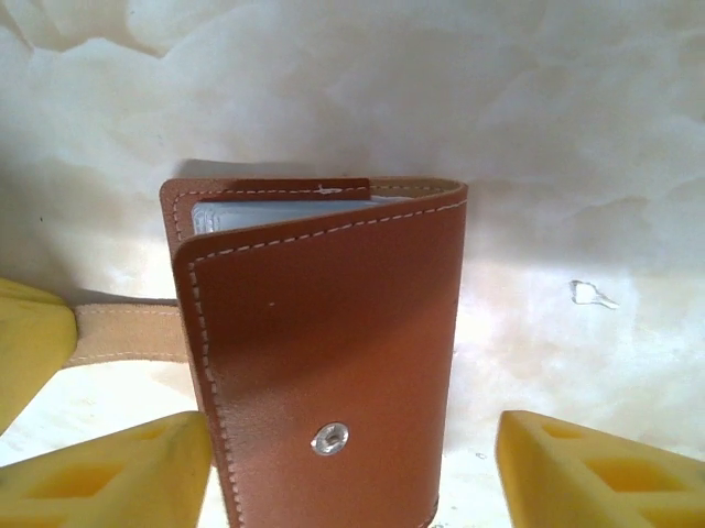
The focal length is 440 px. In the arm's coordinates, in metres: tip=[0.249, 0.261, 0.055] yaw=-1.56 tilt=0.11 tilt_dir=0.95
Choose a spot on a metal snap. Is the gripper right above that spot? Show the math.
Metal snap: pixel (329, 440)
Where the gripper would land: (358, 405)
Offset right in the picture ≈ -0.006 m
Offset up in the picture ≈ -0.008 m
Picture right, in the arm's axes = (cos(yaw), sin(yaw)) = (cos(-1.56), sin(-1.56)) = (0.011, -1.000)
Picture up, in the arm's axes = (-sin(yaw), cos(yaw)) = (1.000, 0.011)
Move = offset right × picture right + offset up × picture up = -0.006 × (0.011, -1.000) + (-0.008) × (1.000, 0.011) = (-0.008, 0.006) m
Target = tip + move = (0.249, 0.261) + (-0.008, 0.006) = (0.241, 0.267) m
Distance to move = √((-0.008)² + 0.006²) = 0.010 m
Lined up (within 0.02 m)? 0.010 < 0.02, so yes
